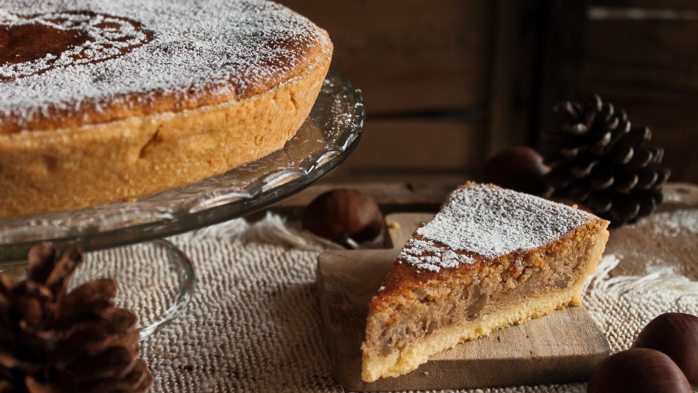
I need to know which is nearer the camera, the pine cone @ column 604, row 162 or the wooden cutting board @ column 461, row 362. the wooden cutting board
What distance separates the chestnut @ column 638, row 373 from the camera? about 13.1 inches
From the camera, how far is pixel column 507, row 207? about 15.8 inches
